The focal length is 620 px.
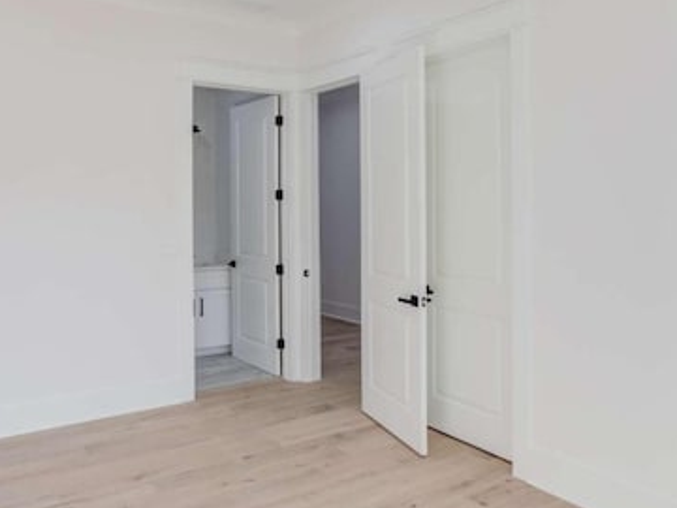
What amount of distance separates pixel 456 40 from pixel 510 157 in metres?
0.77

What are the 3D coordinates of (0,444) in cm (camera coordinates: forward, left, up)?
(377, 203, -114)

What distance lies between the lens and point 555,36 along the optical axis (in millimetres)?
2964

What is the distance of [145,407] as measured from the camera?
4.41 meters

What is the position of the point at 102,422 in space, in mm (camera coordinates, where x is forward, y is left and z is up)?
(4166, 1569, -1106)

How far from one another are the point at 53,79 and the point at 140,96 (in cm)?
57

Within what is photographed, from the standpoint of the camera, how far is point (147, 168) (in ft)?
14.1

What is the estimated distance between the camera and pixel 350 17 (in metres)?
4.31

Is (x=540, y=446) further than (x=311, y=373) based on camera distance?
No

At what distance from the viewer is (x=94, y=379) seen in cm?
422

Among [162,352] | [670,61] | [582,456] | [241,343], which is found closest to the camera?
[670,61]

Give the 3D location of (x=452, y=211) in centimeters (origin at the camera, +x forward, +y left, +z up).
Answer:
(378, -69, 27)

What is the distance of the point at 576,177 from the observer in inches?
115

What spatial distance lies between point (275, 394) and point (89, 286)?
159 cm

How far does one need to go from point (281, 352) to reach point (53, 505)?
7.84 ft

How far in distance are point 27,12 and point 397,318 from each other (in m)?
3.03

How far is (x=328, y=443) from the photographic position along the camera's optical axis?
381 centimetres

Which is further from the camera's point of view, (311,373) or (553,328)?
(311,373)

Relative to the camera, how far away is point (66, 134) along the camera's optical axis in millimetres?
3976

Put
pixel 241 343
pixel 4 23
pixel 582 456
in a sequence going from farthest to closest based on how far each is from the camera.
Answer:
pixel 241 343 > pixel 4 23 > pixel 582 456

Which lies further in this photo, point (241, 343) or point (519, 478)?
point (241, 343)

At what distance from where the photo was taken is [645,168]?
8.73ft

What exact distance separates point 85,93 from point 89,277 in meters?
1.24
